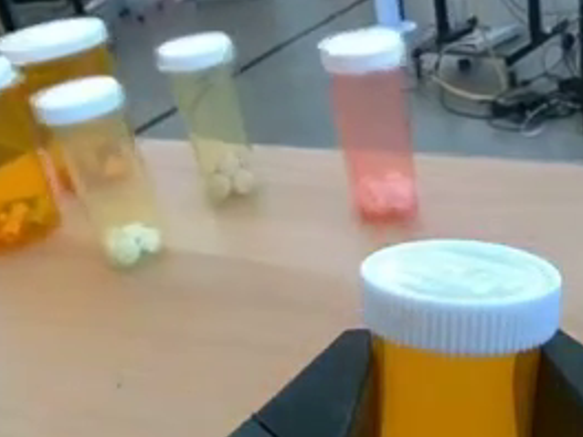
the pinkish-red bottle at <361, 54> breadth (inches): 1.0
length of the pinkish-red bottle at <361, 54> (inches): 2.6
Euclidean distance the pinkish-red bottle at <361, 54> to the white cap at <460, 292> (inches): 5.9
